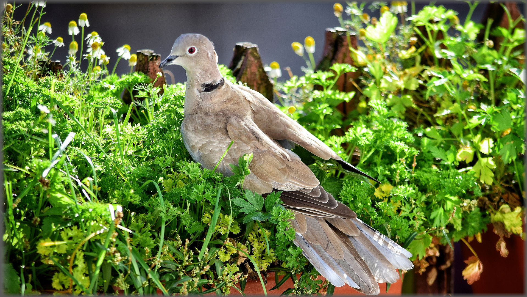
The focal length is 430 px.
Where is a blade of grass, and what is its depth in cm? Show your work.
Position in the image: (162, 219)
Edges: (156, 182), (157, 270)
Apparent size = sqrt((157 - 156)^2 + (270 - 182)^2) = 88 px
True size ≈ 6.6 cm
Distance = focal length * true size / apparent size = 430 * 6.6 / 88 = 32.2 cm
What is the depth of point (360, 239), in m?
0.387
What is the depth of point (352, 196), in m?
0.422
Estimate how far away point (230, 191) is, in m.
0.371
